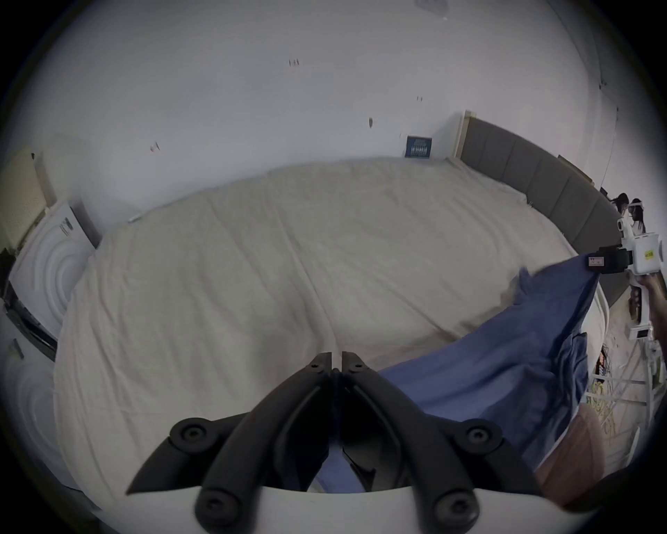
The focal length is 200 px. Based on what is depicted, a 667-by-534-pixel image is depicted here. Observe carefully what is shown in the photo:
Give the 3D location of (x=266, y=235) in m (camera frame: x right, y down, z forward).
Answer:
(-0.156, -0.075, 0.437)

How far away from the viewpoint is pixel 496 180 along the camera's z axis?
70.5cm

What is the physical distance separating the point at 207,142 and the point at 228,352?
2.700 feet

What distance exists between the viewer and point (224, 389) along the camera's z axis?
0.221m

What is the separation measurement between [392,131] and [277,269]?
909mm

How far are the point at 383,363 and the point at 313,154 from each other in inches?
33.98

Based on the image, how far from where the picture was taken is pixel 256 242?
1.383ft

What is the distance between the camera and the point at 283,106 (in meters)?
0.612

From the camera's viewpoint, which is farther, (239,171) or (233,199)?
(239,171)

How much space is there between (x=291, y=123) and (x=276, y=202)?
1.431ft

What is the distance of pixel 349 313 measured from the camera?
0.310 m

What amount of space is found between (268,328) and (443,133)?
50.21 inches

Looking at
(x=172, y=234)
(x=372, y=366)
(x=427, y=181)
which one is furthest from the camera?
(x=427, y=181)

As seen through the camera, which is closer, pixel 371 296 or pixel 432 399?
pixel 432 399

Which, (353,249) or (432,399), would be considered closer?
(432,399)

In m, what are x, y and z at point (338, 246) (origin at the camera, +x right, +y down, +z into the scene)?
(0.009, -0.045, 0.411)

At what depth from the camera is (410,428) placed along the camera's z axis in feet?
0.146

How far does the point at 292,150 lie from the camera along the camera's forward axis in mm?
762

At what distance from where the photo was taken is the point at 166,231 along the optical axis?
473mm

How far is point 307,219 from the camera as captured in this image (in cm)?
47.6

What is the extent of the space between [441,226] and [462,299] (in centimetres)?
23.0

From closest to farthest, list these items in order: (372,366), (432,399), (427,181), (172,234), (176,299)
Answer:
1. (432,399)
2. (372,366)
3. (176,299)
4. (172,234)
5. (427,181)

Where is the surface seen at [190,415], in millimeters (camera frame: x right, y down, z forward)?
(-211, 218, 186)
